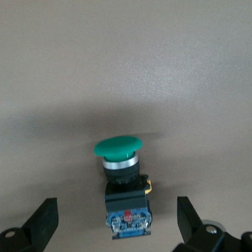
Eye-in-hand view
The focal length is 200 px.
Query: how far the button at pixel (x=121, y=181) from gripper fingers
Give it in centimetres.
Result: about 1.6 cm
